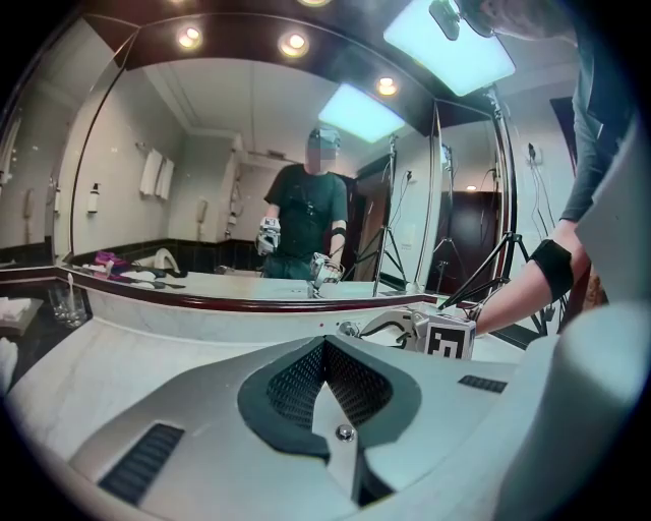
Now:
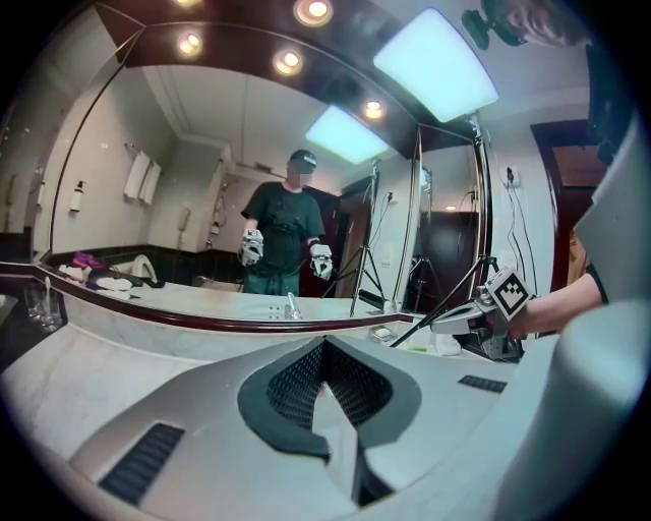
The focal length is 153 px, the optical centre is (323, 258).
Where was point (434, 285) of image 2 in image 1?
[458, 265]
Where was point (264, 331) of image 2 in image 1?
[290, 310]
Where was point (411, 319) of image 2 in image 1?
[435, 299]
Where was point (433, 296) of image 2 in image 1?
[455, 278]
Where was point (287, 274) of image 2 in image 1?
[304, 261]
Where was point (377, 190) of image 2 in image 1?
[396, 169]
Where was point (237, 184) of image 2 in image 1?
[251, 173]
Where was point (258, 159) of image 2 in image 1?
[270, 146]
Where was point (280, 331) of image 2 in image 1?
[304, 310]
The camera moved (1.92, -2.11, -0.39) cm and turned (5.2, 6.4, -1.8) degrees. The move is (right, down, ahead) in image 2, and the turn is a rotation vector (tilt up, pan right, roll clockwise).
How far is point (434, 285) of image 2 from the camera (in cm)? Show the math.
Match in image 1: (458, 265)
Lens distortion: too large to triangulate
Estimated depth ≈ 79.8 cm
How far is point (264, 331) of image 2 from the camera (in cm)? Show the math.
Match in image 1: (290, 310)
Lens distortion: too large to triangulate
Estimated depth ≈ 35.8 cm
